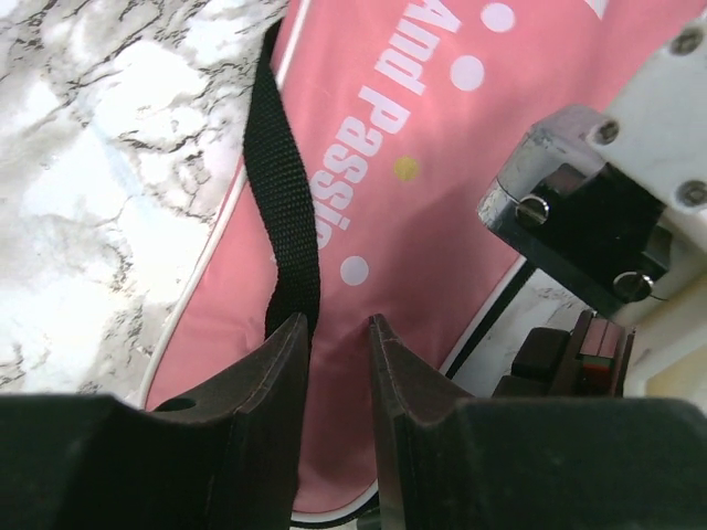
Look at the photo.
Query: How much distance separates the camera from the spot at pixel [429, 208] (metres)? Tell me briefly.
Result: The camera is separated from the spot at pixel [429, 208] by 0.167m.
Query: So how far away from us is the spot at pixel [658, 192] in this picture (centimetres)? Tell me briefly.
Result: Seen from the camera, the spot at pixel [658, 192] lies at a depth of 6.4cm.
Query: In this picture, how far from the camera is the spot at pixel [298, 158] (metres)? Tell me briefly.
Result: From the lens, the spot at pixel [298, 158] is about 0.163m away.
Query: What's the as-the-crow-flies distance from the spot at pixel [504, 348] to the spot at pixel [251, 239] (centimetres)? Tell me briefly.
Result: The distance from the spot at pixel [504, 348] to the spot at pixel [251, 239] is 11.9cm.
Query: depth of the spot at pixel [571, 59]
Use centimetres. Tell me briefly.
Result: Seen from the camera, the spot at pixel [571, 59] lies at a depth of 16.5cm.
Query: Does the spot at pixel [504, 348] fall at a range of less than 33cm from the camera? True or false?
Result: true
